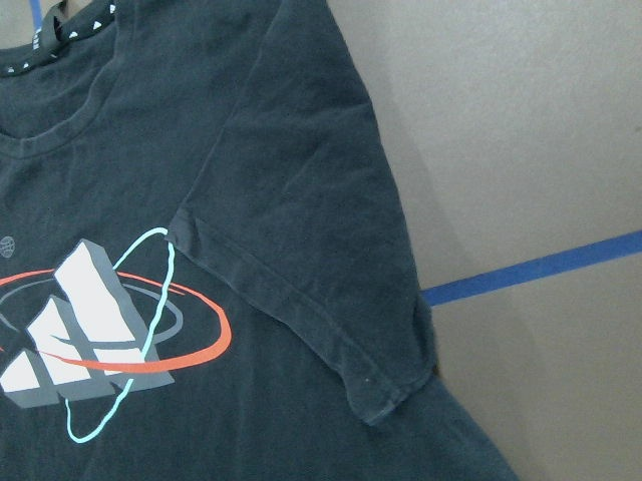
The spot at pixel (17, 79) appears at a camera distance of 383 mm.
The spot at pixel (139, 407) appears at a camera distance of 312 mm.
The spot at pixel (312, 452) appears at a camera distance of 263 mm.
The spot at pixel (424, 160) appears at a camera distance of 258 mm.
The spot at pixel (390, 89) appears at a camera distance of 268 mm.
